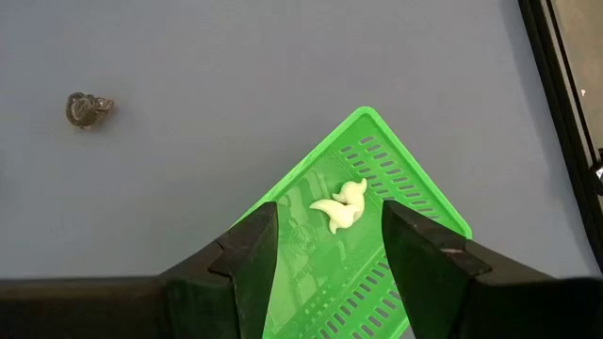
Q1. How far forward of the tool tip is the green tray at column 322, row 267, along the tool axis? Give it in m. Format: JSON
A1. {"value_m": 0.085}

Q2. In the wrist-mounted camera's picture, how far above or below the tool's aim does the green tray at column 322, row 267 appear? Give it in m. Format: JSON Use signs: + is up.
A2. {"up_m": -0.086}

